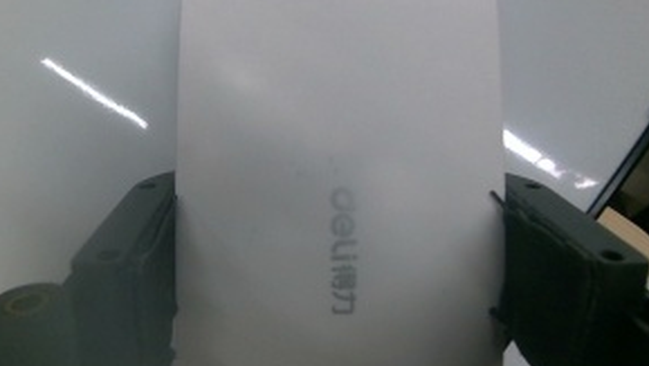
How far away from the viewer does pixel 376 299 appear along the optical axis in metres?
0.088

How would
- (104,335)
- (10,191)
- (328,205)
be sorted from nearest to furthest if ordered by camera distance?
(104,335)
(328,205)
(10,191)

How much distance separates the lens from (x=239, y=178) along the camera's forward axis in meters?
0.087

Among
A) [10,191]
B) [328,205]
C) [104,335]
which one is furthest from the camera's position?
[10,191]

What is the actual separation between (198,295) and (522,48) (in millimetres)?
93

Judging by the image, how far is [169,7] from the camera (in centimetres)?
11.7

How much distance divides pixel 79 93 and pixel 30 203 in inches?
1.18

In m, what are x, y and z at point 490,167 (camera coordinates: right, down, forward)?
(0.030, -0.003, 0.092)

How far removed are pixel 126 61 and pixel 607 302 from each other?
0.109 m

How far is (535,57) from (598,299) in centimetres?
6.8

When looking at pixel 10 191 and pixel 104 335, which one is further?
pixel 10 191

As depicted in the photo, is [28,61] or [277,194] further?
[28,61]

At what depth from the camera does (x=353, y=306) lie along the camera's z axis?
8.8 centimetres

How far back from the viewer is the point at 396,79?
91mm

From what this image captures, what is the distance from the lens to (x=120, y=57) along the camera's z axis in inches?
4.59

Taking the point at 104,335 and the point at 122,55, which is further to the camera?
the point at 122,55

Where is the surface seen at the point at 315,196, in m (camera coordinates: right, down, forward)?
(-0.002, 0.002, 0.088)

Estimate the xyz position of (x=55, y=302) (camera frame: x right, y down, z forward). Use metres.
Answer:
(-0.035, 0.016, 0.061)

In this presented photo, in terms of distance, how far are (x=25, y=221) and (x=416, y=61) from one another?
0.099m

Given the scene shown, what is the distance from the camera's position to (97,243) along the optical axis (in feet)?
0.232

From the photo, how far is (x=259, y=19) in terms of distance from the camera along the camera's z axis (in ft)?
0.293

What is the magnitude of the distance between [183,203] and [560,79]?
92 millimetres

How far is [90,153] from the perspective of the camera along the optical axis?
11.6cm
